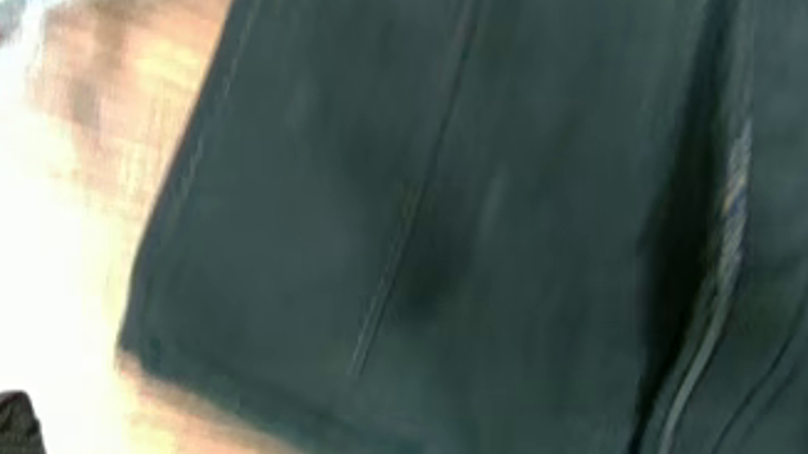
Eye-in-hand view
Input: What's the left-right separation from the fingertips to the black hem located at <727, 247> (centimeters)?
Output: 6.9 cm to the right
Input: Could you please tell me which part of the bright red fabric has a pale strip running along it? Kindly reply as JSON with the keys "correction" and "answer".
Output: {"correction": "The fabric is dark grey-green, not bright red.", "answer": "The pale strip is on the right side."}
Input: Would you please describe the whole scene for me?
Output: A large piece of dark cloth, possibly a garment, fills most of the blurry view, with seams running along it and a pale strip beside a dark fold on the right. It lies on a light brown surface, which is very brightly lit on the left. A small part of a dark object shows in the lower left corner.
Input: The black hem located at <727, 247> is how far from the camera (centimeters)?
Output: 19.1 cm
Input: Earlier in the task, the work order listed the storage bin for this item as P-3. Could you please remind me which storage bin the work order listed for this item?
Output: Bin P-3
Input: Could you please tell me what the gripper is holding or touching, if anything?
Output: Nothing that can be seen
